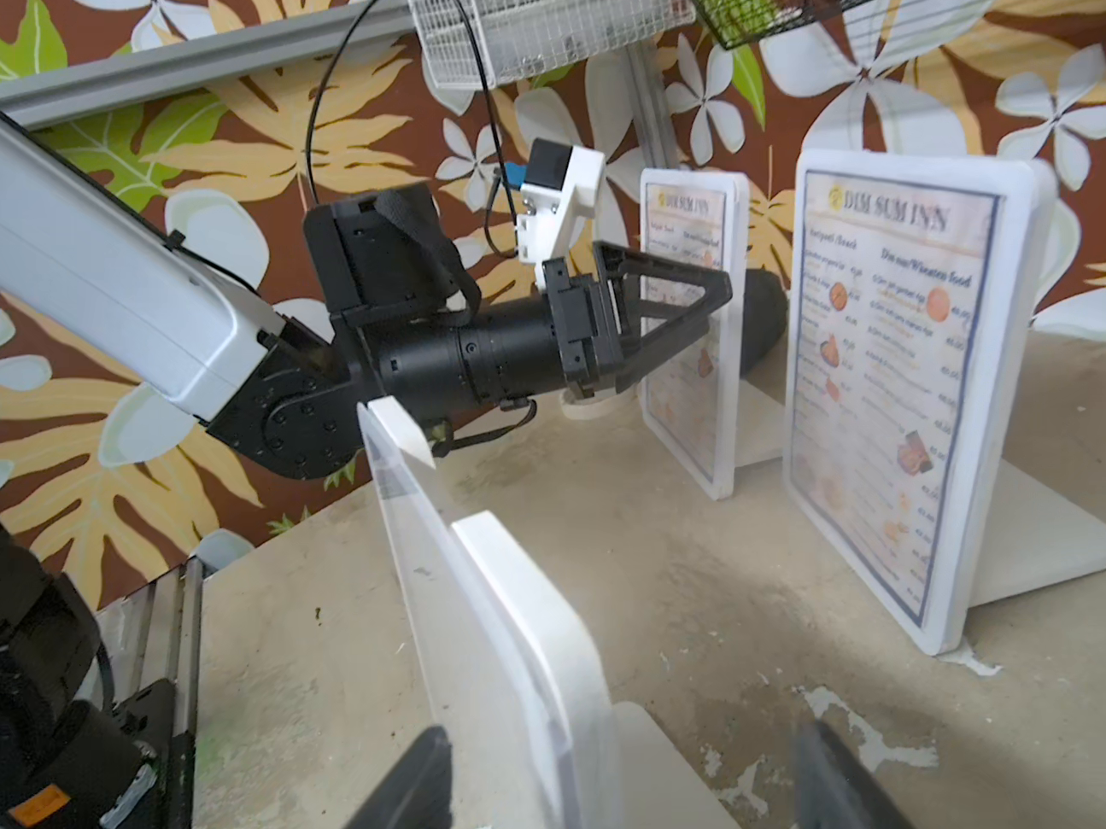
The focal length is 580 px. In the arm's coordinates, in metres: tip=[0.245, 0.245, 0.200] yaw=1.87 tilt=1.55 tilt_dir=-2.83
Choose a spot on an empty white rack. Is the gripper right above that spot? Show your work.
Empty white rack: pixel (514, 627)
Going straight down, the gripper lands at: (623, 756)
Offset right in the image ≈ -0.014 m
Offset up in the image ≈ 0.010 m
Image right, in the arm's axes = (cos(yaw), sin(yaw)) = (cos(1.87), sin(1.87)) = (-0.295, 0.956)
Image up, in the arm's axes = (-sin(yaw), cos(yaw)) = (-0.956, -0.295)
Move = offset right × image right + offset up × image up = -0.014 × (-0.295, 0.956) + 0.010 × (-0.956, -0.295) = (-0.005, -0.016) m
New position = tip + move = (0.245, 0.245) + (-0.005, -0.016) = (0.240, 0.229) m
Length of the move = √((-0.005)² + (-0.016)²) = 0.017 m
Lined up (within 0.02 m)? 0.017 < 0.02, so yes
